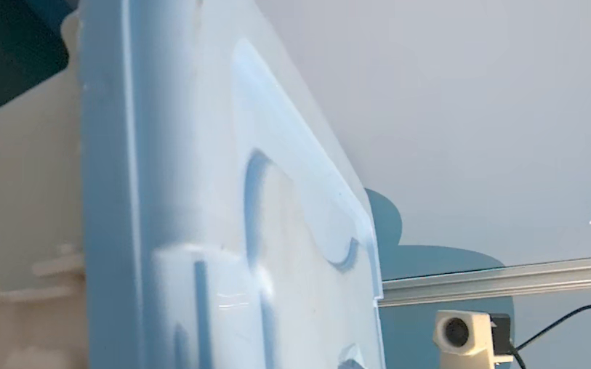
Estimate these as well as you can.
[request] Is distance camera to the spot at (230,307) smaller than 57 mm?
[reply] No.
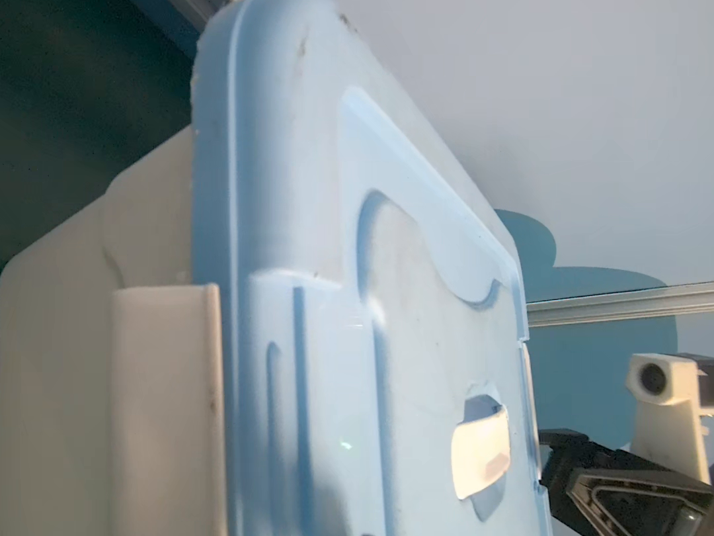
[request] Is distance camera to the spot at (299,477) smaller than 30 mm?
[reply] No.
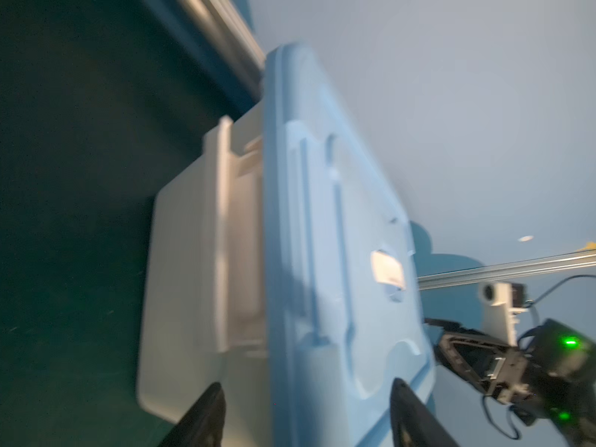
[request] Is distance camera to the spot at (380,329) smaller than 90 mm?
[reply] No.
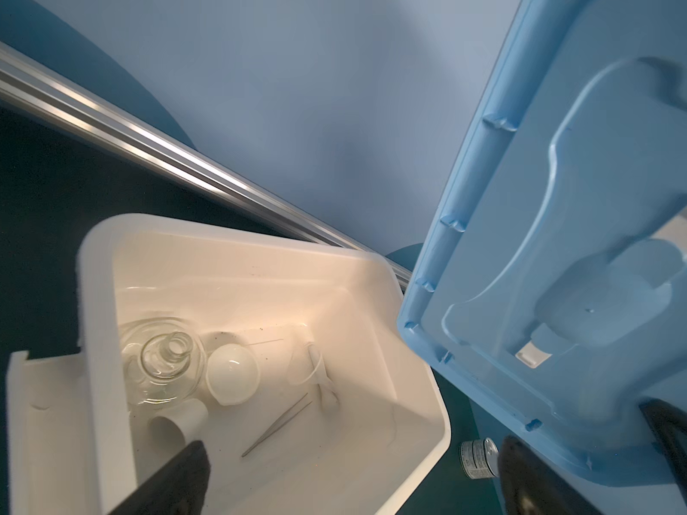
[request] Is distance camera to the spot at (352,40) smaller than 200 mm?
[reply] No.
